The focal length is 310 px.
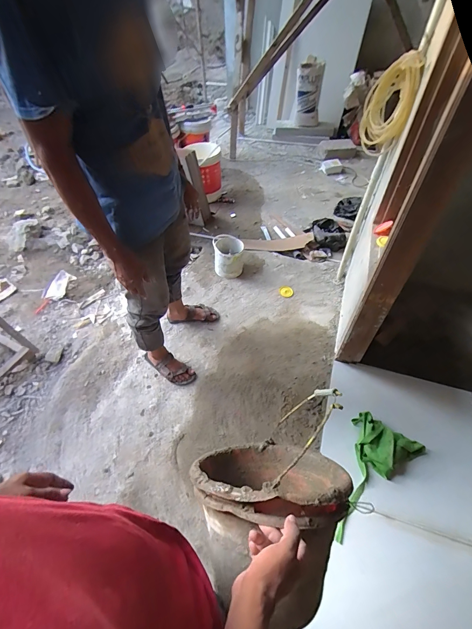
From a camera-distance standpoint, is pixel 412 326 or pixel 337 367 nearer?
pixel 337 367

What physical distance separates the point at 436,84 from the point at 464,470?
4.673 feet

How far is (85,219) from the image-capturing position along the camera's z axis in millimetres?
762

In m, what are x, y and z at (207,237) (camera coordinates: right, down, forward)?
(-0.218, -0.592, 2.373)

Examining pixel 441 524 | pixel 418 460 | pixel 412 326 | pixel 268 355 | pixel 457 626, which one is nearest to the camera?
pixel 457 626

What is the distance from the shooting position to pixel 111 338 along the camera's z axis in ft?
5.901

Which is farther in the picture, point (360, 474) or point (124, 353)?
point (124, 353)

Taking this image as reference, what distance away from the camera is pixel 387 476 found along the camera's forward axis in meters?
1.201

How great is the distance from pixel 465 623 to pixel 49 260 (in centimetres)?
287.3

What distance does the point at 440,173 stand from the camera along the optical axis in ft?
2.627

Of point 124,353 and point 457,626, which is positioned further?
point 124,353

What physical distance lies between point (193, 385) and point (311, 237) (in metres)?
1.362

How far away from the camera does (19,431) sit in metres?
1.452

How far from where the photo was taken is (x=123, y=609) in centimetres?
22.8

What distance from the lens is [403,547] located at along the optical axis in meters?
1.058

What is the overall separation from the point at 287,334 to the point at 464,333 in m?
1.009

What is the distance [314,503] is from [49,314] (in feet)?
6.684

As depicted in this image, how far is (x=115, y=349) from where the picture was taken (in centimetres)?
173.4

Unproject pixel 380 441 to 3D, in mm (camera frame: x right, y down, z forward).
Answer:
(571, 503, 1215)

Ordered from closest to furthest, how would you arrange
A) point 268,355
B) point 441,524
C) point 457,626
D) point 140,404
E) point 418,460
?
point 457,626 → point 441,524 → point 418,460 → point 140,404 → point 268,355

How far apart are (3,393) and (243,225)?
202.9 centimetres

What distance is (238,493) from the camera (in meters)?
0.486

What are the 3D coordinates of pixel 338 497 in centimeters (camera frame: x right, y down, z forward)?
(16.5, 29.6, 49.7)
